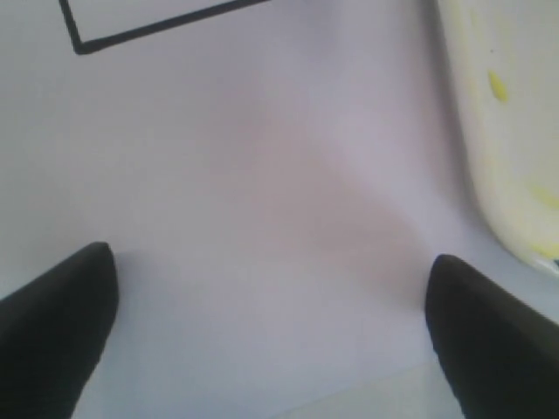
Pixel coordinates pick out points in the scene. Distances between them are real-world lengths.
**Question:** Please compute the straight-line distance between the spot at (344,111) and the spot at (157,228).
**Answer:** 6.6 cm

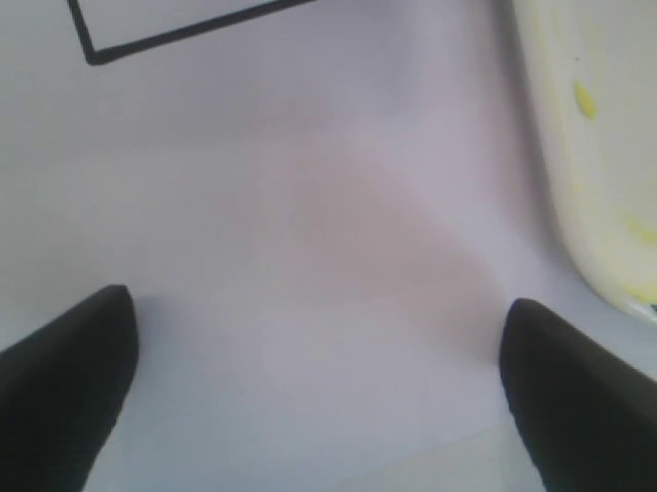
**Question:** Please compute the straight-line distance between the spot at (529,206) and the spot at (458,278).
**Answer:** 2.6 cm

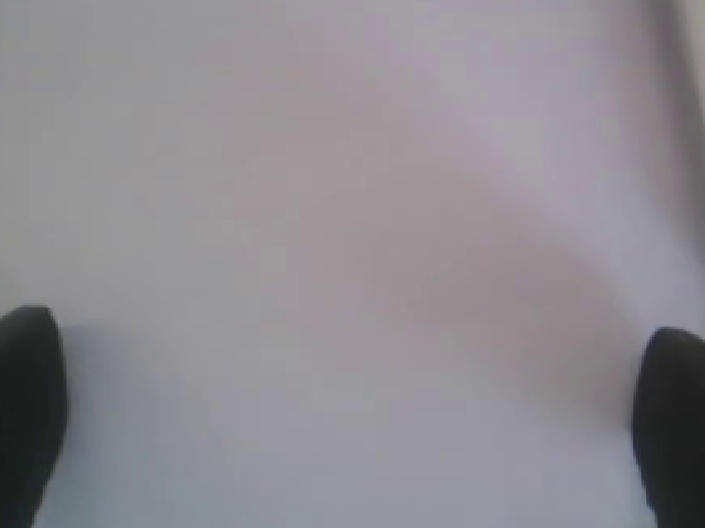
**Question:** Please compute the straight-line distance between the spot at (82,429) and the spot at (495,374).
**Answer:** 6.6 cm

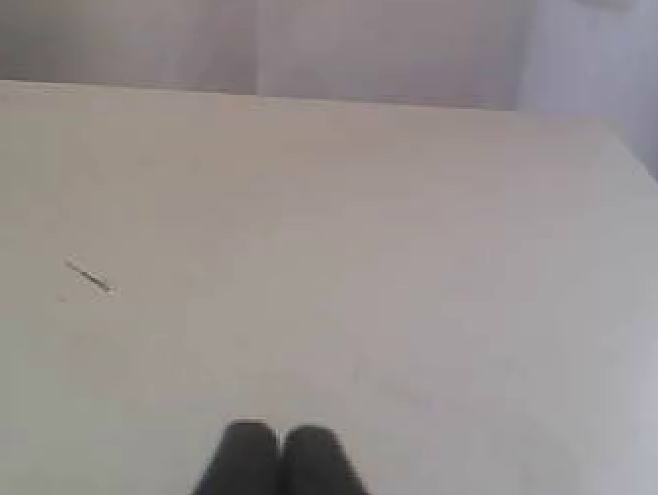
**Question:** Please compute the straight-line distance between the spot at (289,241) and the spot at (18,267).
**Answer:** 15.1 cm

